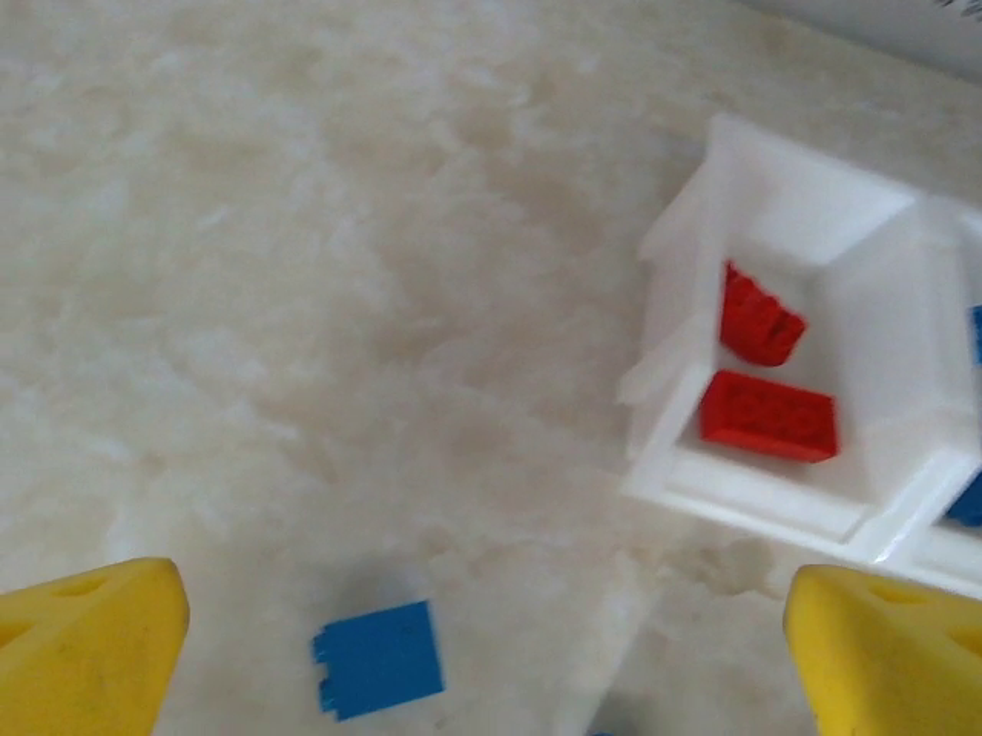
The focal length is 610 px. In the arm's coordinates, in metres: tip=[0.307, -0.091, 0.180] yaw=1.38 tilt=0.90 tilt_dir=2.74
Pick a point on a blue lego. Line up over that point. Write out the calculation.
Blue lego: pixel (379, 658)
Spot straight below the gripper: (386, 619)
Gap right in the picture ≈ -0.001 m
Gap up in the picture ≈ -0.014 m
Picture right, in the arm's axes = (cos(yaw), sin(yaw)) = (cos(1.38), sin(1.38)) = (0.190, 0.982)
Picture up, in the arm's axes = (-sin(yaw), cos(yaw)) = (-0.982, 0.190)
Move = gap right × picture right + gap up × picture up = -0.001 × (0.190, 0.982) + (-0.014) × (-0.982, 0.190) = (0.014, -0.004) m
Target = tip + move = (0.307, -0.091) + (0.014, -0.004) = (0.321, -0.095) m
Distance to move = √(0.014² + (-0.004)²) = 0.015 m
Lined up before moving (within 0.02 m)? 0.015 < 0.02, so yes
